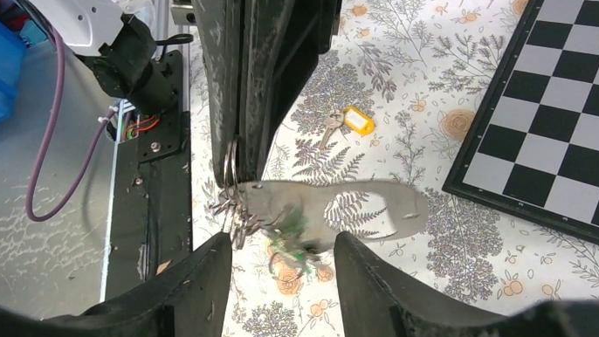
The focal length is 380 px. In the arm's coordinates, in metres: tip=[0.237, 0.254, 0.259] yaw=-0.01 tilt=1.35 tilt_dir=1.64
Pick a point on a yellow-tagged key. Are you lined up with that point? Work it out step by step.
Yellow-tagged key: at (356, 120)
Spot straight below the gripper: (367, 321)
Error right in the picture ≈ 0.010 m (as if seen from straight overhead; perspective puts the point's pixel left of the landing spot)
Error up in the picture ≈ 0.229 m
Picture right, in the arm's axes = (cos(yaw), sin(yaw)) = (cos(-0.01), sin(-0.01)) = (1.000, -0.010)
Picture up, in the arm's axes = (-sin(yaw), cos(yaw)) = (0.010, 1.000)
Move = error right × picture right + error up × picture up = 0.010 × (1.000, -0.010) + 0.229 × (0.010, 1.000) = (0.012, 0.229) m
Target = tip + move = (0.237, 0.254) + (0.012, 0.229) = (0.249, 0.483) m
Length of the move = √(0.012² + 0.229²) = 0.229 m
Lined up (within 0.02 m)? 0.229 ≥ 0.02, so no
